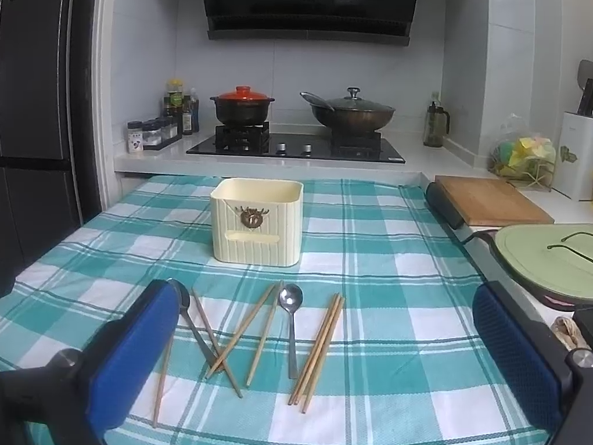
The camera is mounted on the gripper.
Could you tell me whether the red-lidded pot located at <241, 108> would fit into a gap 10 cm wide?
no

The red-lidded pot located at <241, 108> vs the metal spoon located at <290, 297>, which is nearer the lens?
the metal spoon

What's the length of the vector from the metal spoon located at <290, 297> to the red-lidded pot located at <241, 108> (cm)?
90.5 cm

